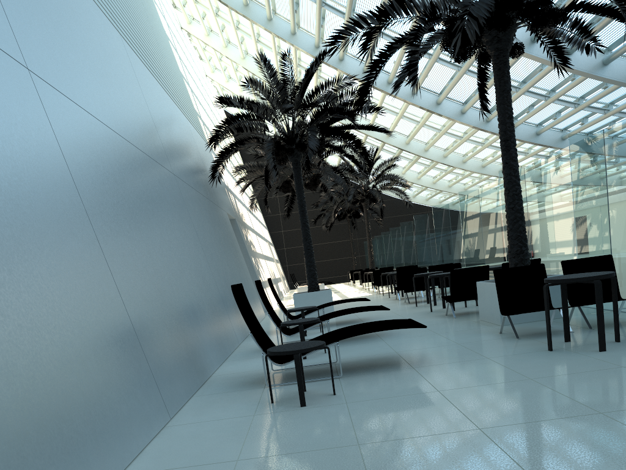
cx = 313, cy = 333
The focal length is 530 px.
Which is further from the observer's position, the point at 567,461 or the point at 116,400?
the point at 116,400

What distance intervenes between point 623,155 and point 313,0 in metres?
12.4

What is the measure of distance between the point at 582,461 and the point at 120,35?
389 inches

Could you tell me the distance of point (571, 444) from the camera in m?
3.11

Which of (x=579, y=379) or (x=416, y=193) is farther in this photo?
(x=416, y=193)

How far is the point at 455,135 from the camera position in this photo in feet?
73.8

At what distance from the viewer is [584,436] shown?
3.20 meters

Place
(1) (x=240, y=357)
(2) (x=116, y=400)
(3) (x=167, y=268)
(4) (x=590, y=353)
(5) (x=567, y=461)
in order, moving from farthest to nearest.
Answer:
(1) (x=240, y=357) → (3) (x=167, y=268) → (4) (x=590, y=353) → (2) (x=116, y=400) → (5) (x=567, y=461)

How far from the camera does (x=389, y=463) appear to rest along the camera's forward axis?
3.18 m

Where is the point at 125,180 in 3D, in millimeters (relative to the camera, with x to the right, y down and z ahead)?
(-2218, -1815, 6310)

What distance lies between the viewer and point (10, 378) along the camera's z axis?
110 inches

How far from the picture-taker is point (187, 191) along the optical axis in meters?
10.4

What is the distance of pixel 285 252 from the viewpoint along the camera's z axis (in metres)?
38.4

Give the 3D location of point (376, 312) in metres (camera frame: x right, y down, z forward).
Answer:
(1.52, -0.52, 12.80)

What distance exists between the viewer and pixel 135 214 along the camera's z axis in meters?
6.21

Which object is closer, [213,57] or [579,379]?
[579,379]

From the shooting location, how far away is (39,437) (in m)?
2.87

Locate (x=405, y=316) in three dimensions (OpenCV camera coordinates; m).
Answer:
(1.94, -0.38, 11.14)

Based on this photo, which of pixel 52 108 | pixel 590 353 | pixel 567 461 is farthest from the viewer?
pixel 590 353

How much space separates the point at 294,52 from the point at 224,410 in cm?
1934

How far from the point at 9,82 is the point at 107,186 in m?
1.53

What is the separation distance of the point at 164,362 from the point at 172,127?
306 inches

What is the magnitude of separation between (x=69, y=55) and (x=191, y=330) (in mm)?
3372
